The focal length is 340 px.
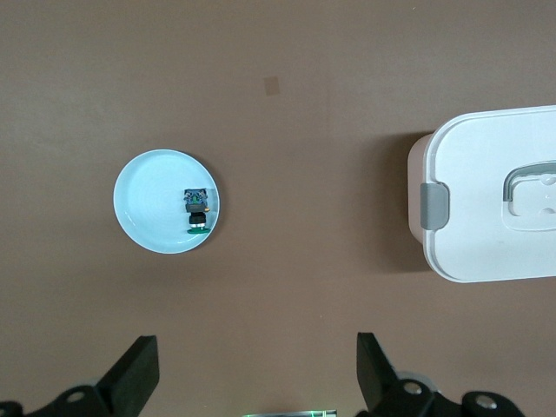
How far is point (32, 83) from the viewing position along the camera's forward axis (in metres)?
0.565

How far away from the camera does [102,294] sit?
2.089 feet

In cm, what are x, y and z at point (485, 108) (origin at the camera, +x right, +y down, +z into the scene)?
(35.5, -18.1, 58.0)

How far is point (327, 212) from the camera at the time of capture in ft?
2.006

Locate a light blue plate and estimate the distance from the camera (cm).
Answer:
[148,208], 60.5 cm

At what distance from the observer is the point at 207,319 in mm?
648

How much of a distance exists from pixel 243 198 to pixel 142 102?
23.7cm

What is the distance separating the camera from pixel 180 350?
66.0 centimetres

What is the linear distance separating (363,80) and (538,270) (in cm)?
39.2

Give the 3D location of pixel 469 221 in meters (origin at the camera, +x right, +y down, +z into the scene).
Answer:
(0.258, 0.012, 0.457)

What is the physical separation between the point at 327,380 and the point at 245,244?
327 mm

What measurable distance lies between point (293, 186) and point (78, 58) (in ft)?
1.378

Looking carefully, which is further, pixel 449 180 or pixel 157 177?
pixel 157 177

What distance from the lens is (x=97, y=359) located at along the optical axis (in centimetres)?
66.2

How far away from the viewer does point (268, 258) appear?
62.7 cm

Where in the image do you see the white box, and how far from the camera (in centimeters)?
[486, 173], 44.6 centimeters

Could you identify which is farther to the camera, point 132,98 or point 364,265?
point 364,265

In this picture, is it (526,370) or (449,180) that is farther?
(526,370)

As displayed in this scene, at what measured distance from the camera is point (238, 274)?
2.074ft
